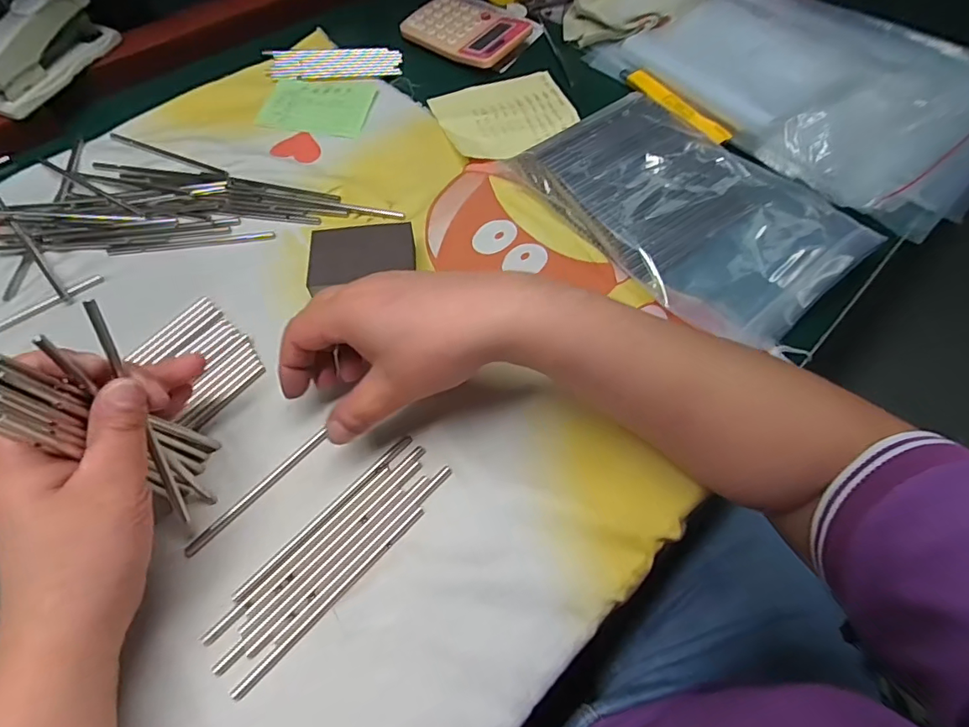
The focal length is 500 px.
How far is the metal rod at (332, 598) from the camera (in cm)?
25.7
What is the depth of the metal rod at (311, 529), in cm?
28.0
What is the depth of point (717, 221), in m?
0.354
